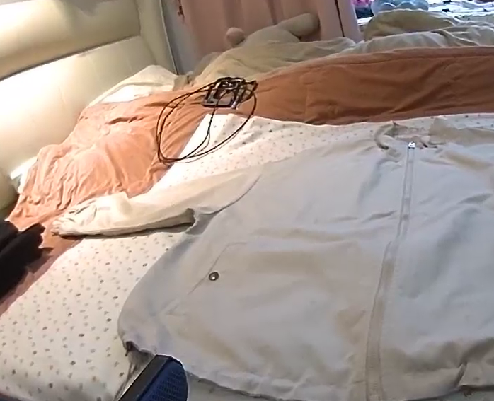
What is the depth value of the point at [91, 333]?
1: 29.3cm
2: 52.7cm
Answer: 2: 52.7cm
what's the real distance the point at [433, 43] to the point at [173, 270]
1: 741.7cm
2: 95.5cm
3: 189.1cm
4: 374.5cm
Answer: 2: 95.5cm
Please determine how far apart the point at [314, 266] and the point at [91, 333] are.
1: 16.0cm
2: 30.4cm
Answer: 2: 30.4cm
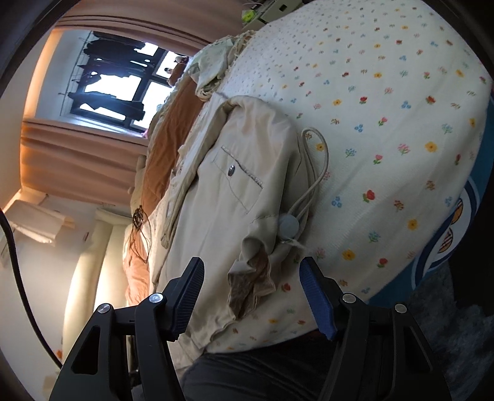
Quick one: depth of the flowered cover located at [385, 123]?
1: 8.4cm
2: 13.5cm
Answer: 1: 8.4cm
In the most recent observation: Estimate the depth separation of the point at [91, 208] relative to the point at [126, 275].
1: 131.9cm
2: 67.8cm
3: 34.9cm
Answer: 3: 34.9cm
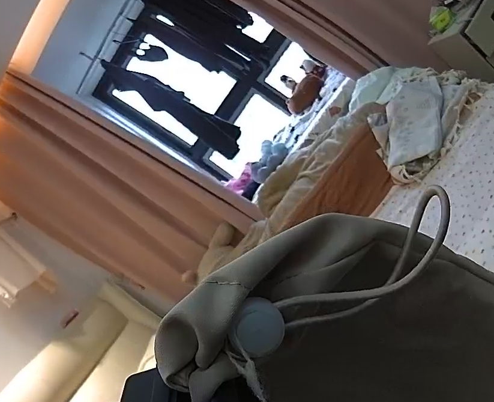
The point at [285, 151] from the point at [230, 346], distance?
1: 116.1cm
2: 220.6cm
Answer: 2: 220.6cm
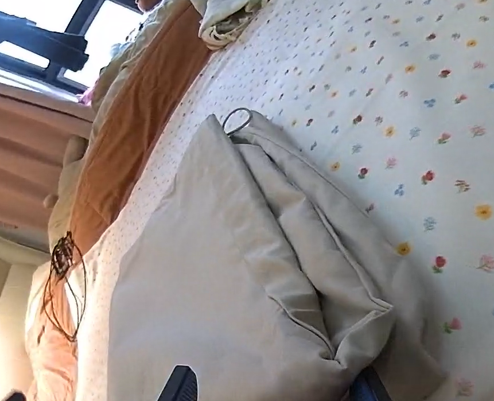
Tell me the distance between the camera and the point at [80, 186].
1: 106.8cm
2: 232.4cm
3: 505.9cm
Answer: 1: 106.8cm
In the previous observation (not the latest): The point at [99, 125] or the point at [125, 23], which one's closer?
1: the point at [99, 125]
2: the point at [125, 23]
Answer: 1: the point at [99, 125]
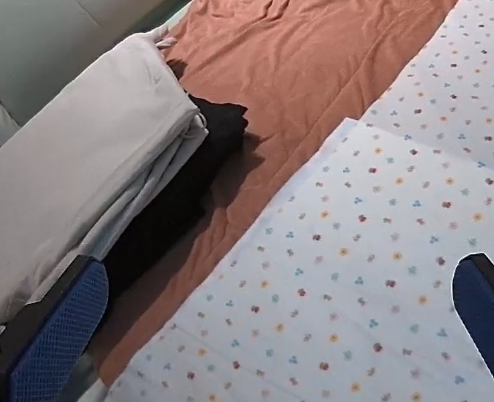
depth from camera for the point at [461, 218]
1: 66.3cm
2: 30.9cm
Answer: 2: 30.9cm
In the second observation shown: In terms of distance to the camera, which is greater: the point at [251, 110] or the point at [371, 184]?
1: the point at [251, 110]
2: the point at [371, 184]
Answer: 1: the point at [251, 110]
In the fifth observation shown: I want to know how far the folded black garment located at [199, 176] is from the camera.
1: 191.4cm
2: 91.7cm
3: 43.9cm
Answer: 3: 43.9cm
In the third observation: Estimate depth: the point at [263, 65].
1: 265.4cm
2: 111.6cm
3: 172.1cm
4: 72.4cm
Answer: 1: 265.4cm
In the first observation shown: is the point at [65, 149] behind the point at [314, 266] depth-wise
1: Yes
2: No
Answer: 1: Yes
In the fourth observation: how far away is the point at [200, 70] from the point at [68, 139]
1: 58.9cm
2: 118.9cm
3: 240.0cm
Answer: 2: 118.9cm
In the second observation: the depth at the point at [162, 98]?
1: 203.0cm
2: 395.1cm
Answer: 1: 203.0cm
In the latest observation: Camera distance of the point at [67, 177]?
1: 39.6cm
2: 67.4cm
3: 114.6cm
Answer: 1: 39.6cm
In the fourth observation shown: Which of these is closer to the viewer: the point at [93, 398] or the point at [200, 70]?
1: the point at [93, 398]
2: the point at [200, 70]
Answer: 1: the point at [93, 398]
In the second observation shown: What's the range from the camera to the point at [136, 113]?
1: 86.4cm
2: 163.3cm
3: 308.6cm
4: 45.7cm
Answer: 2: 163.3cm
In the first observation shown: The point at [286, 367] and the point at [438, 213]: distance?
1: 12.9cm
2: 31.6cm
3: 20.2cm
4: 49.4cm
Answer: 2: 31.6cm
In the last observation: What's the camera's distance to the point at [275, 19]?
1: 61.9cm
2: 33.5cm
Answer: 1: 61.9cm
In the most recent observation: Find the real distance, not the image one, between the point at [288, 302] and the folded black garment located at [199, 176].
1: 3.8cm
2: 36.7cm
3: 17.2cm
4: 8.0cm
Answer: 3: 17.2cm
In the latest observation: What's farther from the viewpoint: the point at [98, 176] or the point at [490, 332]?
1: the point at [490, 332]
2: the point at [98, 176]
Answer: 2: the point at [98, 176]
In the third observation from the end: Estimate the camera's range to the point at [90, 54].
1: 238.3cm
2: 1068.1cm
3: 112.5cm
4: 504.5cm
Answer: 1: 238.3cm
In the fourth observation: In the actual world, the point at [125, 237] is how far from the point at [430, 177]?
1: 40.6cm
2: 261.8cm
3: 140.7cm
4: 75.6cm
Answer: 4: 75.6cm
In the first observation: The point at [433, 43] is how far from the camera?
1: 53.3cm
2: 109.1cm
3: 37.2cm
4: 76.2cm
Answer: 2: 109.1cm
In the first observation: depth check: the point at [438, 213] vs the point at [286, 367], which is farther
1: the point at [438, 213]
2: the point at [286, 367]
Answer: 1: the point at [438, 213]
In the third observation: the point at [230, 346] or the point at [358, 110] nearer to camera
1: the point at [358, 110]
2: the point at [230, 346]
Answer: 2: the point at [230, 346]
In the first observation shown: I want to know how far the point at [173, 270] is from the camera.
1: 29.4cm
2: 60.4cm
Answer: 2: 60.4cm
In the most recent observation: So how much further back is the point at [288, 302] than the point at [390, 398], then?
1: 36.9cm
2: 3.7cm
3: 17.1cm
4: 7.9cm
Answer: 4: 7.9cm
